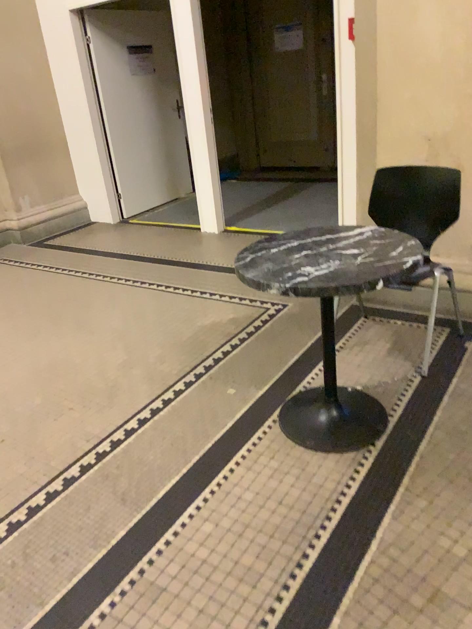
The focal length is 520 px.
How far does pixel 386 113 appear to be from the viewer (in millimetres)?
2689

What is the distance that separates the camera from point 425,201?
2.47 meters

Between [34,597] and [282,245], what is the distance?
1.35 m

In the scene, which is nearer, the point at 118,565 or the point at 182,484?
the point at 118,565

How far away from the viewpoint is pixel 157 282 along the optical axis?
3.71 meters

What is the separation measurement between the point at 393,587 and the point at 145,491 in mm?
869

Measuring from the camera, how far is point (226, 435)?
2.09m

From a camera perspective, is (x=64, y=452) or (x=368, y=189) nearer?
(x=64, y=452)

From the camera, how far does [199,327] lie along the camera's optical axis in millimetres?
2992

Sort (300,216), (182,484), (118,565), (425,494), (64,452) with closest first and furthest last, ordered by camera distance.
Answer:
(118,565) → (425,494) → (182,484) → (64,452) → (300,216)

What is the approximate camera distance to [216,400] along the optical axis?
7.59ft

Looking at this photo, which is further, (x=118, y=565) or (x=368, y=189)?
(x=368, y=189)

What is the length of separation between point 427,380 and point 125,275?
242cm

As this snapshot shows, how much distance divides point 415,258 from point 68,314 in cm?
239

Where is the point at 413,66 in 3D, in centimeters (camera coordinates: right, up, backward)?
(86, 117, -253)

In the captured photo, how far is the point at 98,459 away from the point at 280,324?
50.0 inches

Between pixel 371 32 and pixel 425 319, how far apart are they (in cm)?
151

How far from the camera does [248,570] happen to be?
59.3 inches

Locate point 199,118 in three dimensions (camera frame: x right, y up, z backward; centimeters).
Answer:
(-31, 165, -452)

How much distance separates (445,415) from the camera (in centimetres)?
204

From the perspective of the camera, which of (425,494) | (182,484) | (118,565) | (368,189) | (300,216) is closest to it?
(118,565)

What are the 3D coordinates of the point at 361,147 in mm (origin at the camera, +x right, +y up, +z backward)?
(730, 925, -3004)

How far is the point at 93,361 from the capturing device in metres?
2.76
